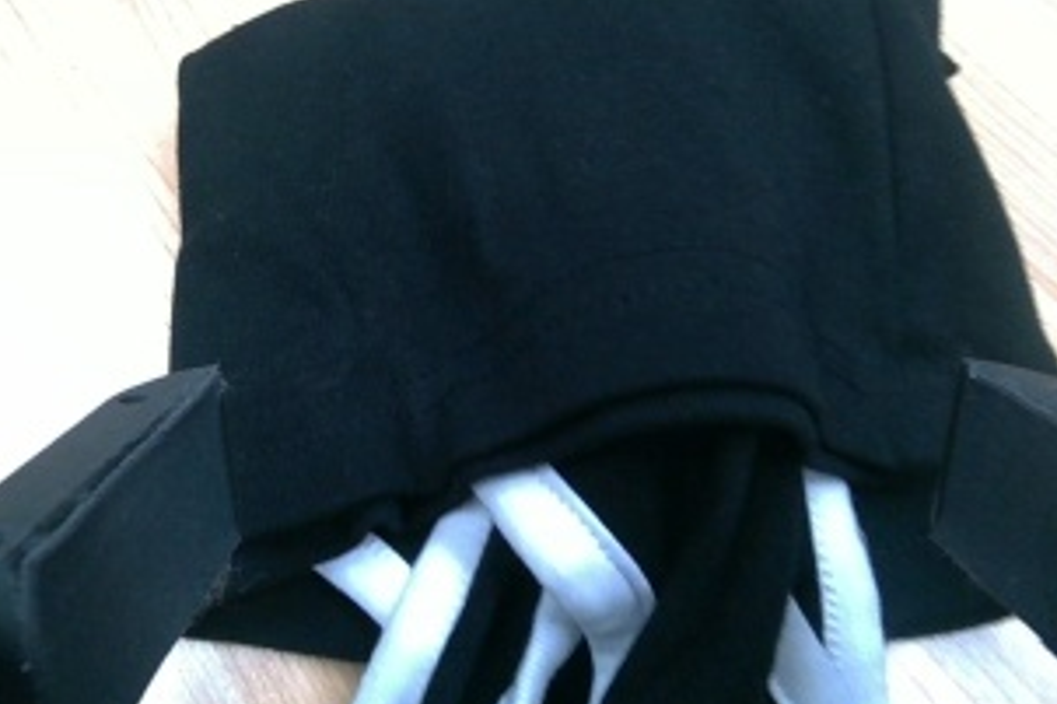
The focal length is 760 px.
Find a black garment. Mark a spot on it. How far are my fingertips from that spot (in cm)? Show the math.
Where the fingertips would meet: pixel (573, 380), depth ≈ 11.2 cm
Black garment: pixel (589, 204), depth ≈ 11.1 cm
Forward = object depth - fingertip depth = 11.1 - 11.2 = -0.1 cm
Right of the fingertips ≈ 0.2 cm
Down from the fingertips ≈ -2.6 cm
Straight-line distance = √(forward² + right² + down²) = √((-0.1)² + 0.2² + (-2.6)²) = 2.6 cm
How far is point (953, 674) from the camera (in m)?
0.134
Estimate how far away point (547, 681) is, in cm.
10.4
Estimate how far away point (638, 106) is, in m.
0.117
